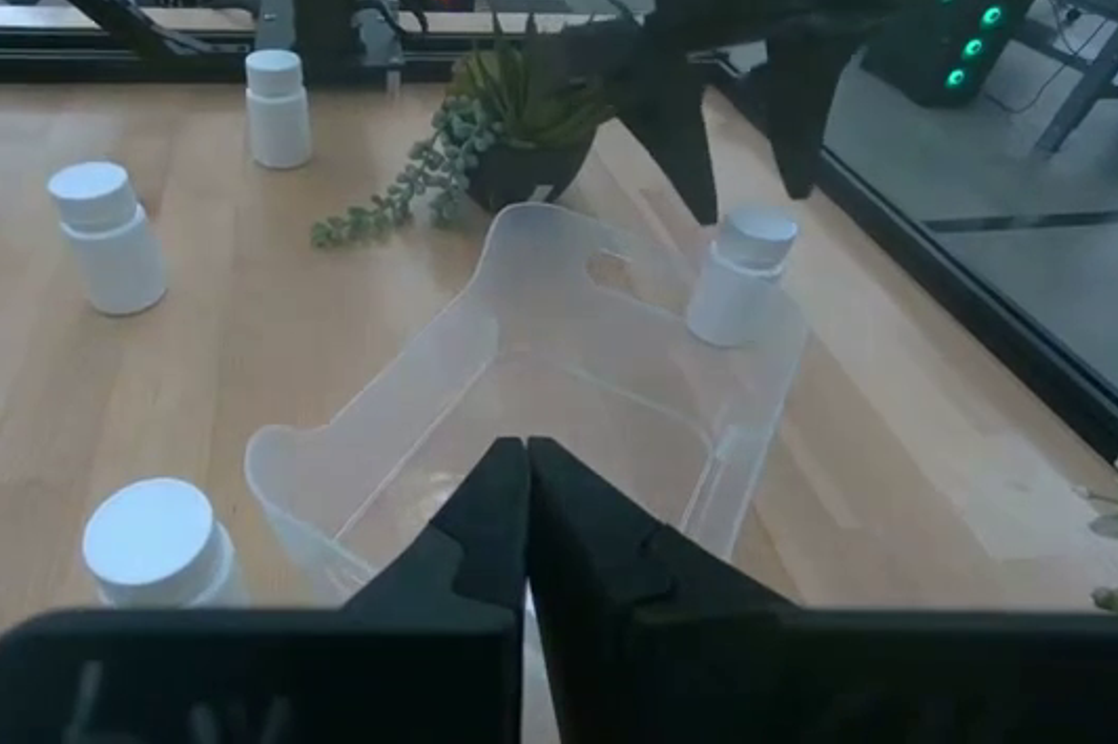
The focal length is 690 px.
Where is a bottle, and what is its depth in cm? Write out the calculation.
Location: (108, 230)
Endpoints: (83, 165), (138, 311)
Span in the image = √((138 - 83)² + (311 - 165)²) = 156 px
True span ≈ 7.6 cm
Depth = focal length × true span / span in the image = 690 × 7.6 / 156 = 33.6 cm
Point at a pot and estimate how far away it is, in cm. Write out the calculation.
Location: (518, 175)
Endpoints: (470, 180), (579, 168)
Span in the image = √((579 - 470)² + (180 - 168)²) = 110 px
True span ≈ 7.1 cm
Depth = focal length × true span / span in the image = 690 × 7.1 / 110 = 44.5 cm
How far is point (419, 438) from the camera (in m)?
0.318
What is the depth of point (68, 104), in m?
0.536
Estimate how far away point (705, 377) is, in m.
0.361
